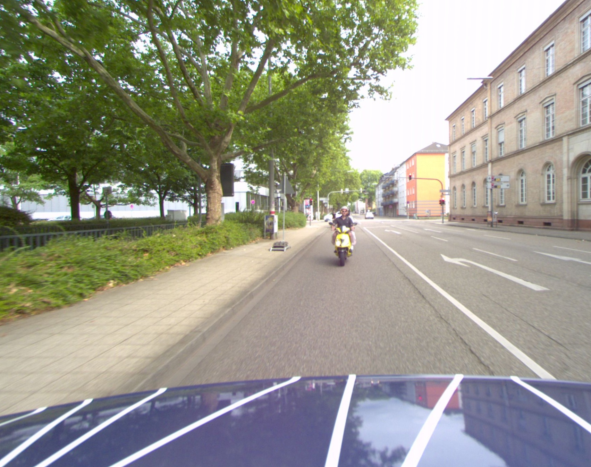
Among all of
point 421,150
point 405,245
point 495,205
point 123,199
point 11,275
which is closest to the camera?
point 11,275

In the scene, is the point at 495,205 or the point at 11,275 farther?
the point at 495,205

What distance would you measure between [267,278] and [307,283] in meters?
1.02

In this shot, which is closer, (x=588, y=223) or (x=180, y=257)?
(x=180, y=257)

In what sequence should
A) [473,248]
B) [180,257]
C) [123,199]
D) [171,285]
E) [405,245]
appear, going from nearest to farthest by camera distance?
[171,285] → [180,257] → [473,248] → [405,245] → [123,199]

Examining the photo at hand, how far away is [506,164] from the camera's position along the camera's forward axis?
23.3 meters

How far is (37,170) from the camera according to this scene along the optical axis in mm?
18522

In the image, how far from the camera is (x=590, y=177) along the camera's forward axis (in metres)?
15.0

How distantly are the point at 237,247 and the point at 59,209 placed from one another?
6324cm

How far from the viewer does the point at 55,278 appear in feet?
19.7

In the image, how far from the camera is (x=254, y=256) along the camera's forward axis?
11366 millimetres

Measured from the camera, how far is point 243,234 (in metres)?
14.3

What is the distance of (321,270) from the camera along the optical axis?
9.18 m

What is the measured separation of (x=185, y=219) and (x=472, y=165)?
94.0 ft

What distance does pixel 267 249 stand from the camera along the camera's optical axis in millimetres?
13366

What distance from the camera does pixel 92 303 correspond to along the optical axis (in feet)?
20.6

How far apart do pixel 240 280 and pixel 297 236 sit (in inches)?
504

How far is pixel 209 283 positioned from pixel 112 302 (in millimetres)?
1783

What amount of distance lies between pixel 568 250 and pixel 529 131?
14800 mm

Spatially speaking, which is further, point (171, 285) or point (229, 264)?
point (229, 264)

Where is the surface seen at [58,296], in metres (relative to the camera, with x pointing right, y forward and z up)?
(-3.51, 5.67, -0.93)

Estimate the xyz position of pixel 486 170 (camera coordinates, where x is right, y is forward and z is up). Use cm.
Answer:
(1874, 2777, 617)

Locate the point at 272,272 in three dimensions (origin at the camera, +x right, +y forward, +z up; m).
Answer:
(-0.51, 8.68, -1.01)
